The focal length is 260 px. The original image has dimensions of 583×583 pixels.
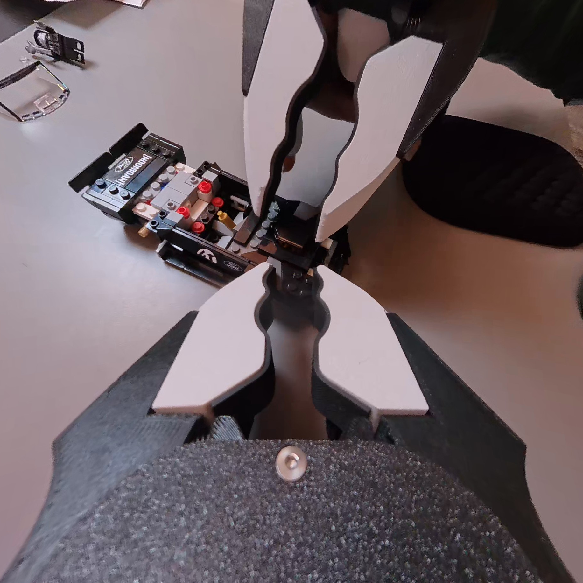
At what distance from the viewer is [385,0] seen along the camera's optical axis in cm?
9.9

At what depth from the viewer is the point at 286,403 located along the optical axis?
0.147 meters

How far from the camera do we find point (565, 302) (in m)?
0.201

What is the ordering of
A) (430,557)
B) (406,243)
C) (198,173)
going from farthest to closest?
(406,243)
(198,173)
(430,557)

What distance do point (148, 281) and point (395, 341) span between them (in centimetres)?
15.0

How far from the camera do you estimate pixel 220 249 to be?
147mm

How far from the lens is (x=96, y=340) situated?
0.146 meters

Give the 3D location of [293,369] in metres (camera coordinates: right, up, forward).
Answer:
(0.001, -0.047, 0.155)

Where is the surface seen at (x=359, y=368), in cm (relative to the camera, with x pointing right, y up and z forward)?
(2.0, -2.2, 7.3)

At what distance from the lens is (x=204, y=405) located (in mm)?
63

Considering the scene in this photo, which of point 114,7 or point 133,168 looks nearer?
point 133,168

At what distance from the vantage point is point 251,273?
116 mm

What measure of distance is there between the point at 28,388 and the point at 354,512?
0.170 meters

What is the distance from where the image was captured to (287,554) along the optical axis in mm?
39

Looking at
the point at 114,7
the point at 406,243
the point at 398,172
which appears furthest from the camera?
the point at 114,7

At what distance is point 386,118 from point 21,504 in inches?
9.14

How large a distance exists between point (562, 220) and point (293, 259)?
0.771 feet

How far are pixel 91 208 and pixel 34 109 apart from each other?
0.362 feet

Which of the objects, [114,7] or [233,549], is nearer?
[233,549]

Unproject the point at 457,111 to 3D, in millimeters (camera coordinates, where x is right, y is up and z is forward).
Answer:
(189, 205, 284)

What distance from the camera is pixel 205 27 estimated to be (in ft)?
0.917
